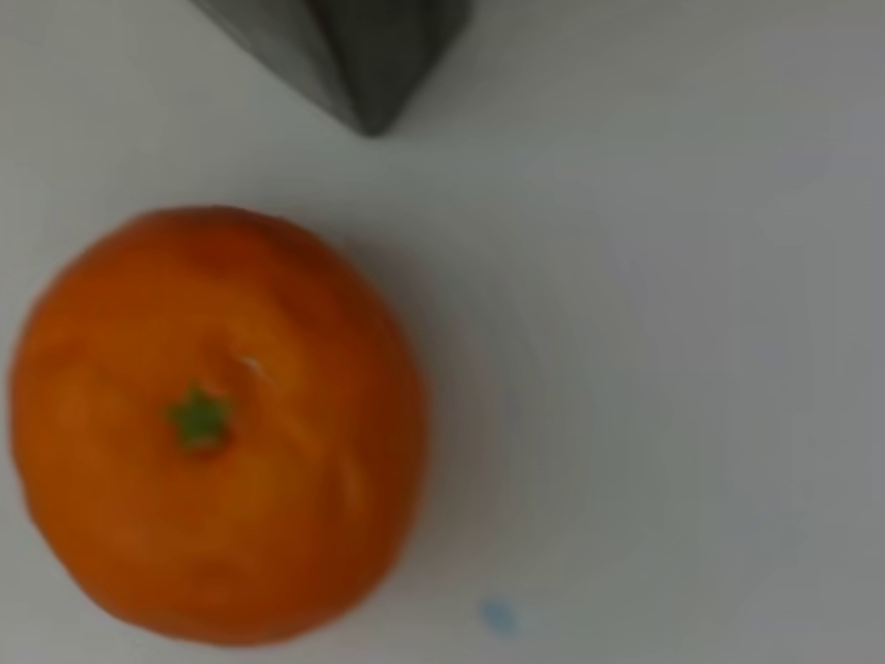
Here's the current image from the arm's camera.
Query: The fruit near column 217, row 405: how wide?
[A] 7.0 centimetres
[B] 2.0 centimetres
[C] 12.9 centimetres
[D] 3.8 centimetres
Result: A
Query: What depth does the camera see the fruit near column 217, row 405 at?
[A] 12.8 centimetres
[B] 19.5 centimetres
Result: B
